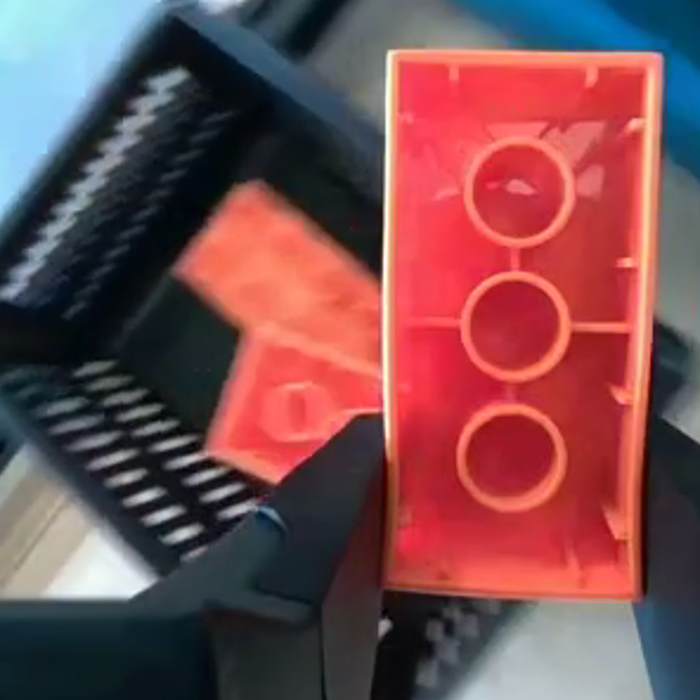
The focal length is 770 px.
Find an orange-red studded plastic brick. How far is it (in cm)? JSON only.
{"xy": [523, 126], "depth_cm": 9.1}
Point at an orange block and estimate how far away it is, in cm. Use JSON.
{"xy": [280, 280], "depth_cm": 20.7}
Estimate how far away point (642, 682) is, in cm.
19.5
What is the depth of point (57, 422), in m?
0.193
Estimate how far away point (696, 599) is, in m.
0.073
